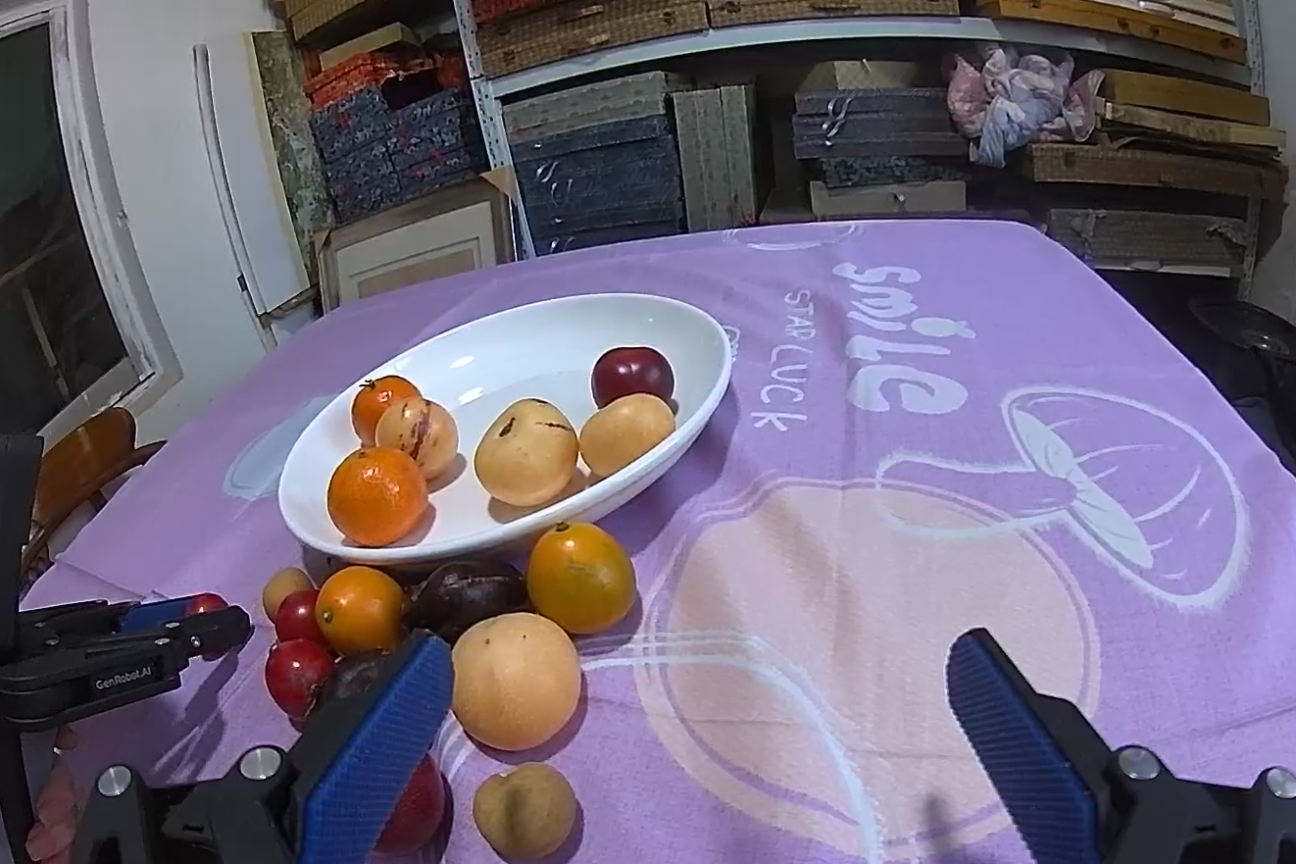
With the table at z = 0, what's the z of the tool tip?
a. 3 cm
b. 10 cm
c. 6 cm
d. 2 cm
c

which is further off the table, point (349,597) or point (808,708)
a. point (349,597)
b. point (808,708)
a

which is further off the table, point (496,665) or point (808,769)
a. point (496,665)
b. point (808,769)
a

